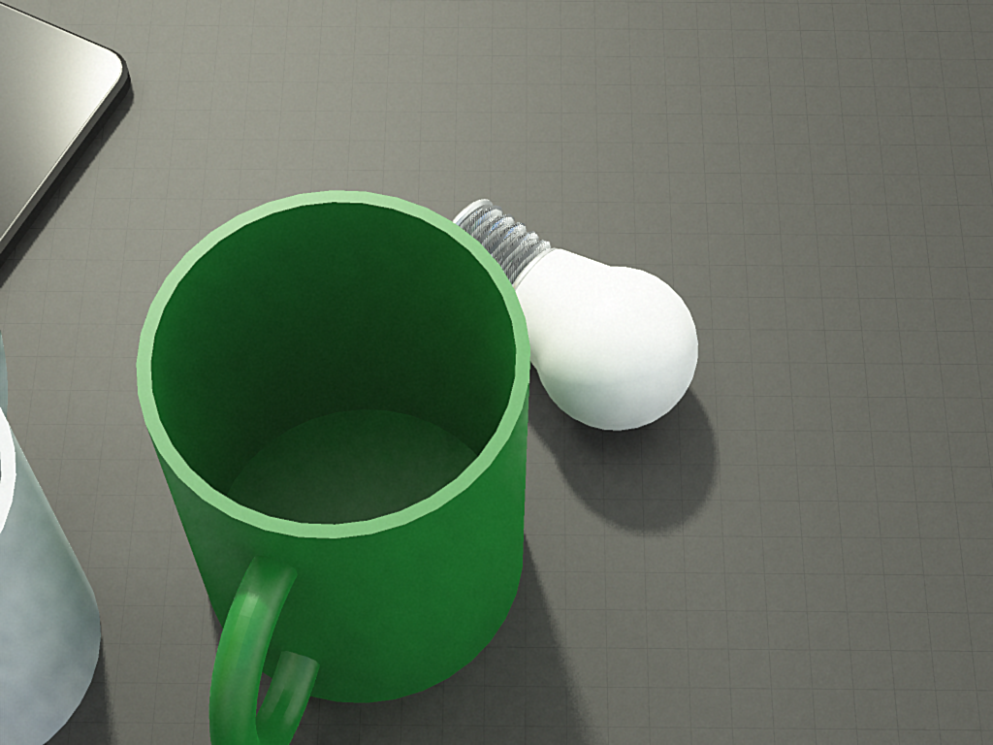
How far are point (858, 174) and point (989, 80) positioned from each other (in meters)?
0.053

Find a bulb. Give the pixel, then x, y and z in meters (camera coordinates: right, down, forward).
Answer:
[592, 326], at (0.024, -0.012, 0.484)

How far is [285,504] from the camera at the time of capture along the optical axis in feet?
1.644

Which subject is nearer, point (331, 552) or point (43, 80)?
point (331, 552)

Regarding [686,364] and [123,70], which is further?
[123,70]

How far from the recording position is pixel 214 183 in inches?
21.73

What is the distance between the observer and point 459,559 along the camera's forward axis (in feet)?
1.381

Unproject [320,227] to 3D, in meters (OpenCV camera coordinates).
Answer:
(-0.040, -0.033, 0.432)

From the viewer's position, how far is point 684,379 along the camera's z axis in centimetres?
49.3

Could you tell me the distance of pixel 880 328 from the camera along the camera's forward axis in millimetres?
530

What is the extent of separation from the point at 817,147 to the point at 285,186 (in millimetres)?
155

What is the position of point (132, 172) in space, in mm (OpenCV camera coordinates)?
(-105, -58, 554)

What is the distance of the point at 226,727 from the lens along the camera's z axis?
39.9cm

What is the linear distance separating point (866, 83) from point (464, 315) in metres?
0.185

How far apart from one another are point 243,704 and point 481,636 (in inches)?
3.74

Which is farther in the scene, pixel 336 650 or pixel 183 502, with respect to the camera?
pixel 336 650

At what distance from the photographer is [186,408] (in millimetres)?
446

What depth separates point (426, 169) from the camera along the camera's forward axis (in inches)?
21.83
